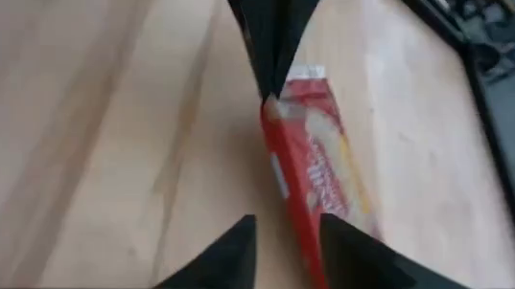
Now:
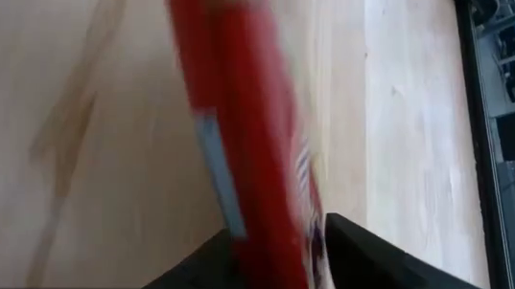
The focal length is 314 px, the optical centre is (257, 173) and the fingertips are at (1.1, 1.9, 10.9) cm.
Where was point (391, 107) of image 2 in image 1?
[401, 149]
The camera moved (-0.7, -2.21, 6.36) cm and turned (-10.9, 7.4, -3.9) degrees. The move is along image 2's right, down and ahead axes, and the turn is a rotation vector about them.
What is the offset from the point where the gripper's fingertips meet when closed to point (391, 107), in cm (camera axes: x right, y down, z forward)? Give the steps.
Same point in image 1: (401, 149)
Lens distortion: small
Corrected for the turn = (401, 149) rotated by (10.9, -7.4, 3.9) degrees = (361, 98)
Disparity in x = 361 - 391 = -30 px
Pixels from centre = 361 - 257 = 104 px
Depth = (focal length * move right - pixels from centre * move ahead) / disparity = (314 * (-0.7) - 104 * 6.36) / (-30) = (-219.8 - 661.44) / (-30) = -881.24 / (-30) = 29.4 cm
Right of the camera: about 12.7 cm
Down from the camera: about -6.3 cm
Offset = (right, down, depth) - fingertips = (12.7, -6.3, 29.4) - (1.1, 1.9, 10.9) = (11.6, -8.2, 18.5) cm
Would closing now pinch that exact spot? no
